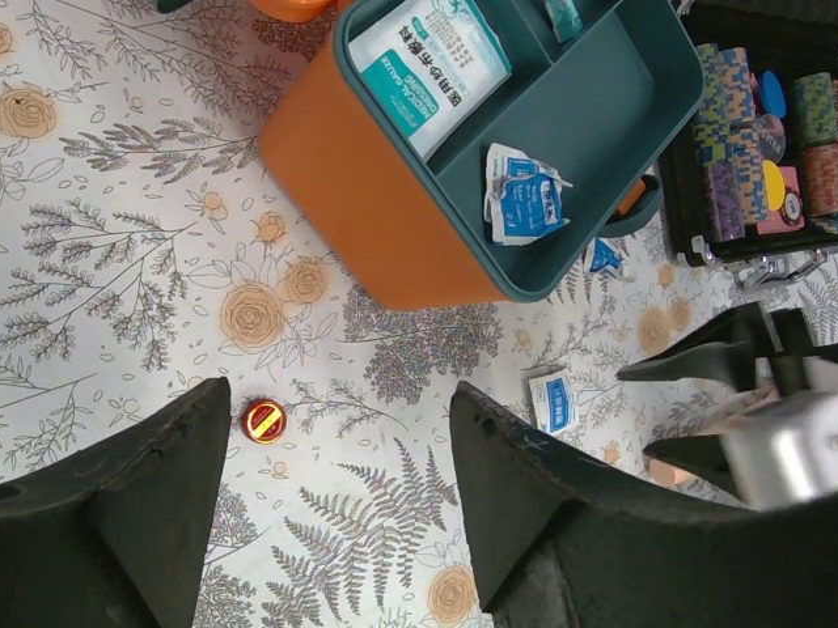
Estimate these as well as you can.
The forward distance from the fingertips along the gripper's axis to the small blue-and-white packet at (527, 203) is 15.1 centimetres.
The small red tin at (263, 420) is located 19.1 centimetres from the end effector's fingertips.
The gap from the gripper tips to the large white-and-teal packet at (431, 59) is around 18.9 centimetres.
With the gripper as reference, the small blue-and-white packet at (527, 203) sits to the right.
